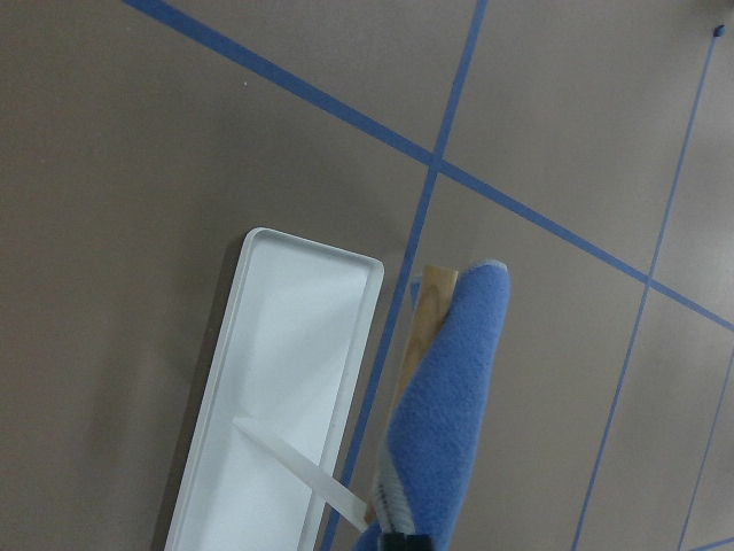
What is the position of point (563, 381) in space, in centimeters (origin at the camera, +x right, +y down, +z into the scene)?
(21.0, 11.0, 57.1)

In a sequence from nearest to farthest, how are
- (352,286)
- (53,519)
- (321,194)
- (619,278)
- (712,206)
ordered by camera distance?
(53,519)
(321,194)
(352,286)
(619,278)
(712,206)

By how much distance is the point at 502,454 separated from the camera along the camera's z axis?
52.3 cm

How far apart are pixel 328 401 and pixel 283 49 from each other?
23.0 cm

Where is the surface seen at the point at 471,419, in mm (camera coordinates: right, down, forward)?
(43, 58, 219)

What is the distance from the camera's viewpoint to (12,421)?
25.7cm

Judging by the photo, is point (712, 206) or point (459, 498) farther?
point (712, 206)

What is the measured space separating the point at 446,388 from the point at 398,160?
0.205 meters

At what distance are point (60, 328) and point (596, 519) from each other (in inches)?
26.47

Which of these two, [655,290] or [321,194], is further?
[655,290]

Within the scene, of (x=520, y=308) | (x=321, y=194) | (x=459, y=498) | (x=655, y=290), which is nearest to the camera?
(x=459, y=498)

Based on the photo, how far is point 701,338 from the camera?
0.803 m

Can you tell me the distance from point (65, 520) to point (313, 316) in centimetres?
17.7

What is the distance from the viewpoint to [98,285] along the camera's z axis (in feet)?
0.887

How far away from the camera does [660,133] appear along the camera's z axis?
0.613 metres

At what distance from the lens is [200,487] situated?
324mm

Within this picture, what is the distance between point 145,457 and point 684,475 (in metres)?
0.872

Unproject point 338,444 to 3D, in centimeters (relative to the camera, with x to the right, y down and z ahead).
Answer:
(-2.1, 11.9, 38.4)

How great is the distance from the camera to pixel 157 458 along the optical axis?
305 mm

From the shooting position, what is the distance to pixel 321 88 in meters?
0.331

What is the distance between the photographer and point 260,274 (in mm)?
325

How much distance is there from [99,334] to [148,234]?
57 millimetres
